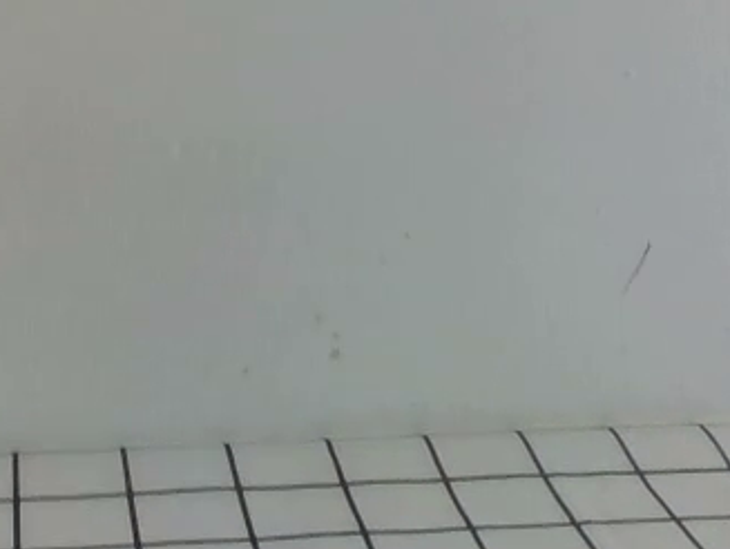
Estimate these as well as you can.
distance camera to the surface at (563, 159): 64.0cm
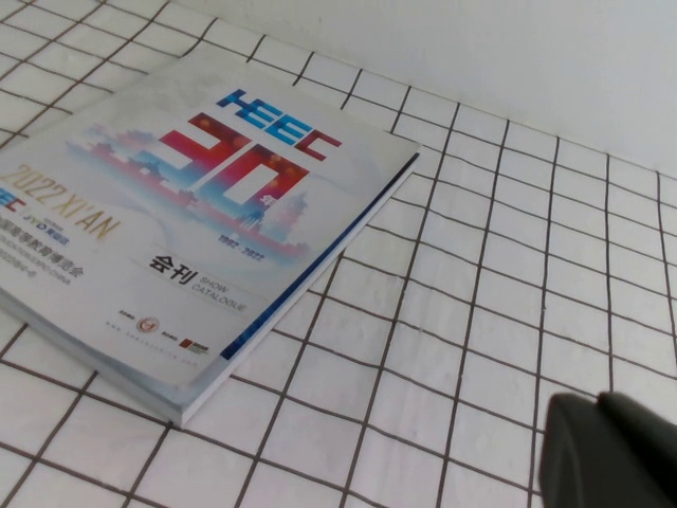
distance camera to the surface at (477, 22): 54.4cm
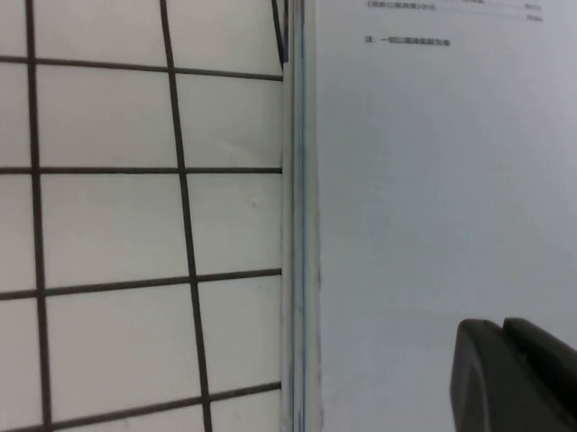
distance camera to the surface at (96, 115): 22.6cm
